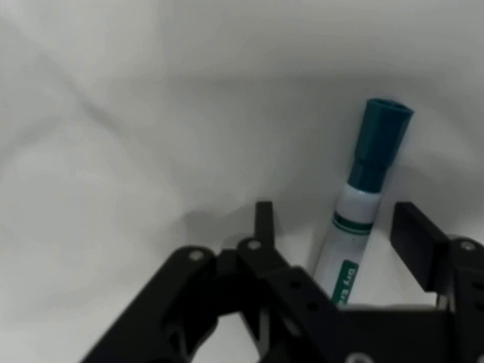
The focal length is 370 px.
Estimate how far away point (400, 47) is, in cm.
14.0
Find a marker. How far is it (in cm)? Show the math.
Pixel: (388, 115)
Edges: (341, 194), (378, 207)
Size in pixels = √((378 - 341)² + (207 - 194)²) = 39 px
Real size ≈ 1.6 cm
Depth = focal length · real size / size in pixels = 370 · 1.6 / 39 = 15.2 cm
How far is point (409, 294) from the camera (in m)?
0.177
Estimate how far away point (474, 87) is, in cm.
14.3
